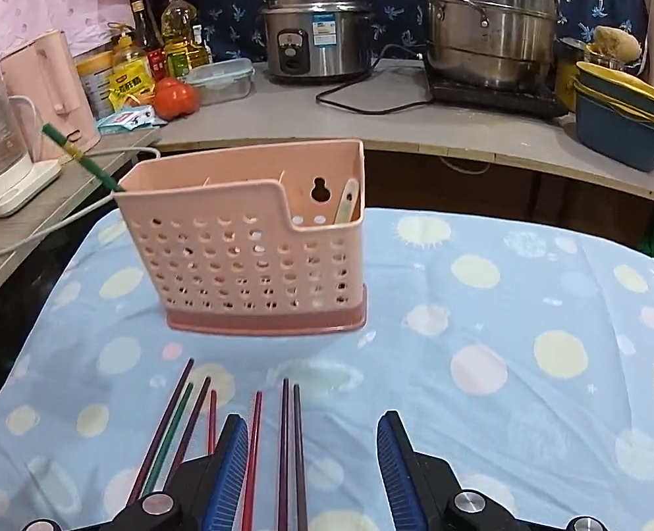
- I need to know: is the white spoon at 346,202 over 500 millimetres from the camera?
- No
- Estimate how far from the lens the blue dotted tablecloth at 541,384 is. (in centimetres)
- 28.0 centimetres or so.
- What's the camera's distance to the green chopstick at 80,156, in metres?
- About 0.246 metres from the camera.
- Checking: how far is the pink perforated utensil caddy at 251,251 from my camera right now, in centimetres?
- Approximately 29.1 centimetres.
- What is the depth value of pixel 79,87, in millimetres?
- 546 millimetres or so.
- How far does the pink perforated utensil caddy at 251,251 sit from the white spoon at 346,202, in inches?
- Around 3.4 inches, point to point.
